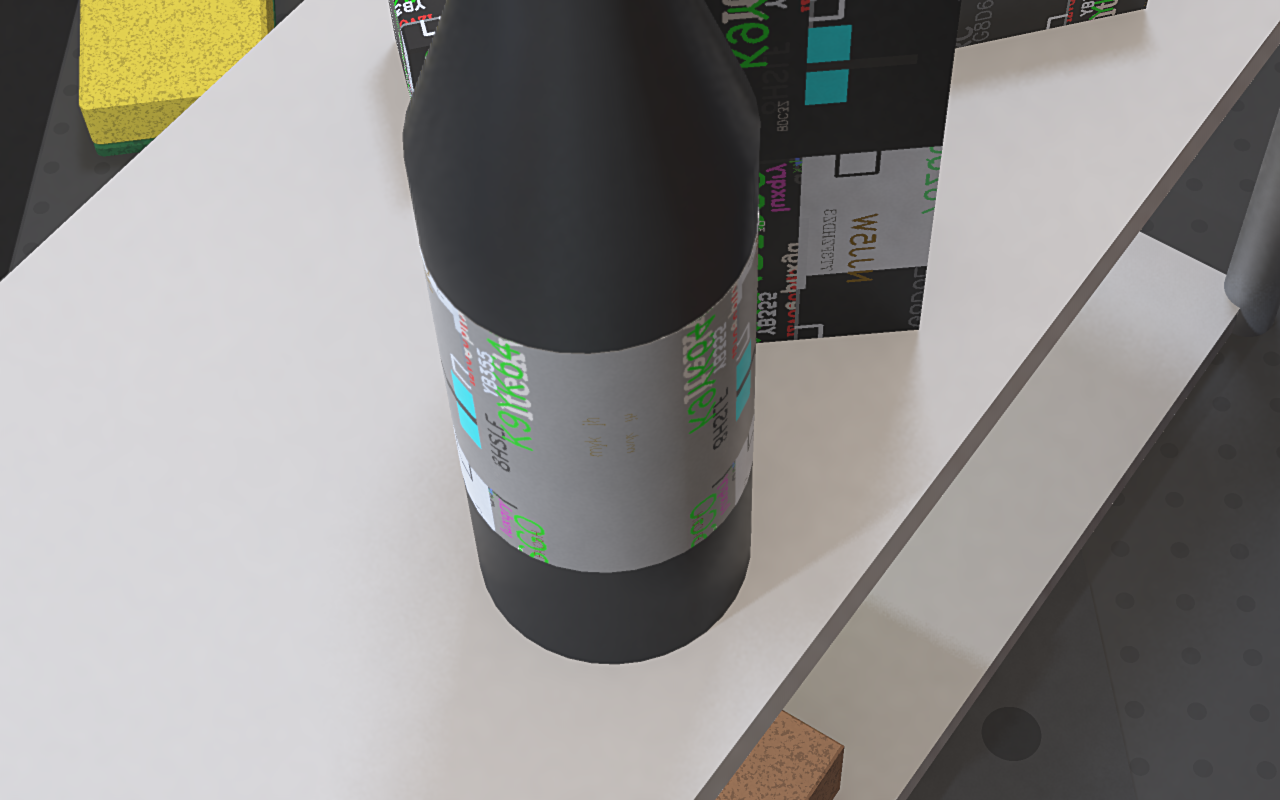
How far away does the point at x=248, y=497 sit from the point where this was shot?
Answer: 19.3 inches
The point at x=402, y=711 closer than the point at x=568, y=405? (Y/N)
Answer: N
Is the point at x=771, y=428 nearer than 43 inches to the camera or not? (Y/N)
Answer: Y
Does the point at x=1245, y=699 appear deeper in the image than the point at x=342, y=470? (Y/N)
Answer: Y
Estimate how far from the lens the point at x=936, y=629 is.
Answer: 26.8 inches
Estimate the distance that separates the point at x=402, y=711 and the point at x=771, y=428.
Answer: 4.2 inches
